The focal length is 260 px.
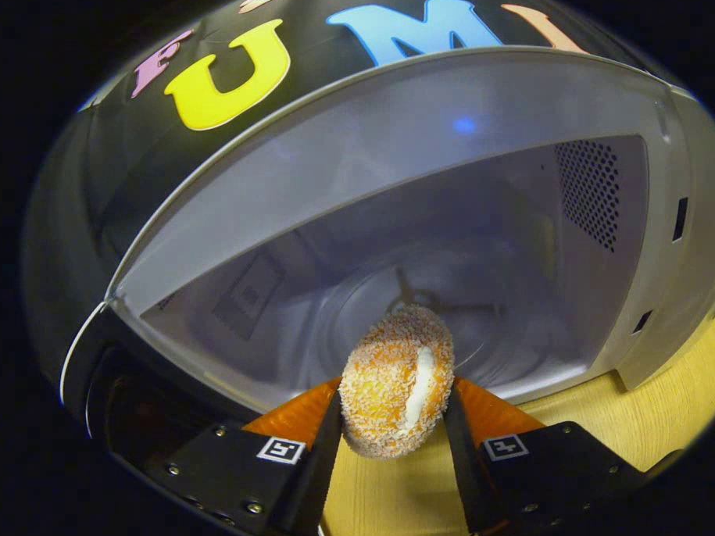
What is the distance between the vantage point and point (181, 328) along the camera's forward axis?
0.141 meters

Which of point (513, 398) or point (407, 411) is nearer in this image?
point (407, 411)

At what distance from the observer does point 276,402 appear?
0.177 meters

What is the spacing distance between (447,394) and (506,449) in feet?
0.186

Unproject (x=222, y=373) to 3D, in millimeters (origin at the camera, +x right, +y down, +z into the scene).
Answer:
(-108, 89, 156)

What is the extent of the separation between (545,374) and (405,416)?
0.375ft

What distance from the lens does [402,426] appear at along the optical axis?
9.3 centimetres

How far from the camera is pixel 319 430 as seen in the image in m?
0.079

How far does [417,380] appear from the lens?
0.105m

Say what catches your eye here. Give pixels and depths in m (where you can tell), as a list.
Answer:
- food (396, 391): 0.102 m
- microwave oven (695, 247)

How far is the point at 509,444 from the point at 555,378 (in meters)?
0.114

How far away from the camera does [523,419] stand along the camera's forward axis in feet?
0.213

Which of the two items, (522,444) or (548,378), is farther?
(548,378)

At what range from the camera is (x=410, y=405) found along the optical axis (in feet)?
0.320

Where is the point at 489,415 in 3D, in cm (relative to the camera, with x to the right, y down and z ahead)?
(5.3, 7.0, 7.6)

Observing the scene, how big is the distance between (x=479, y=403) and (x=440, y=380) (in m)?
0.024

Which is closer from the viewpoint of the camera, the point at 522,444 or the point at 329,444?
the point at 522,444

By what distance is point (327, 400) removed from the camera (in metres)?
0.107
